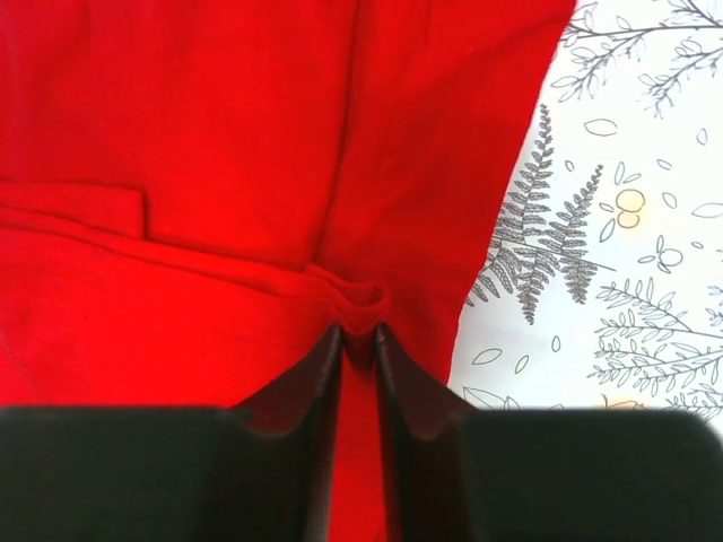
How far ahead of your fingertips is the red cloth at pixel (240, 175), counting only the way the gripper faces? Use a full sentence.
The red cloth lies ahead of the gripper tips, along the gripper axis, by 0.057 m.
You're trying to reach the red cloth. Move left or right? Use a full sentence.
To center on the red cloth, the arm must translate left.
